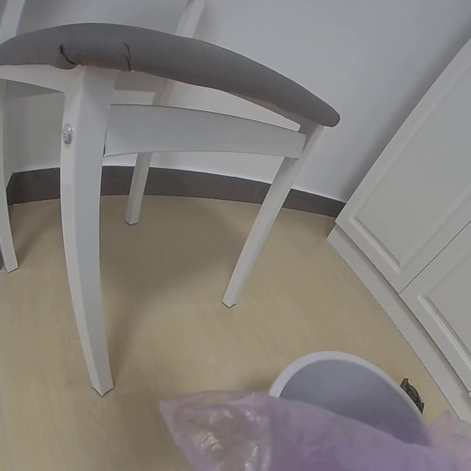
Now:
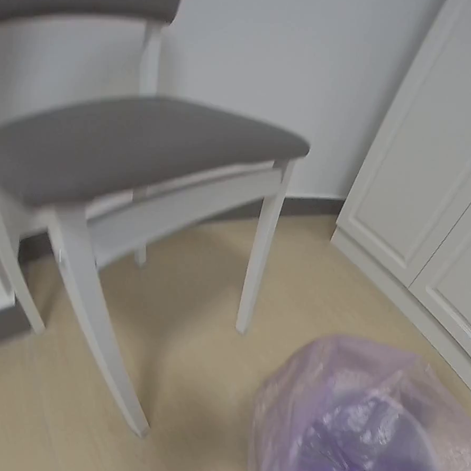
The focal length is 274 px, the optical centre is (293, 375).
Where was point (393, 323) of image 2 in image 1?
[380, 326]
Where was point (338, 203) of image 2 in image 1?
[339, 204]
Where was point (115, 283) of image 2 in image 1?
[102, 236]
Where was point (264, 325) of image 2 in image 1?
[252, 304]
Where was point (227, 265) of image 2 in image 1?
[221, 240]
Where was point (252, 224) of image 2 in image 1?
[254, 204]
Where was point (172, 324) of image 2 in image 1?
[155, 286]
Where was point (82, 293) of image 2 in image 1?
[77, 184]
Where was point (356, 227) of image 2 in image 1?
[355, 228]
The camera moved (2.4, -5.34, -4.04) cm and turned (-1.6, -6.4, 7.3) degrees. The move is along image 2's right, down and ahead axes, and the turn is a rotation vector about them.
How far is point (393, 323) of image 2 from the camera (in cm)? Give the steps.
In image 1: (380, 326)
Lens distortion: too large to triangulate
Depth by eye ≈ 88.4 cm
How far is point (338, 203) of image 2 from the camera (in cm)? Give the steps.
In image 1: (339, 204)
Lens distortion: too large to triangulate
Depth by eye ≈ 116.9 cm
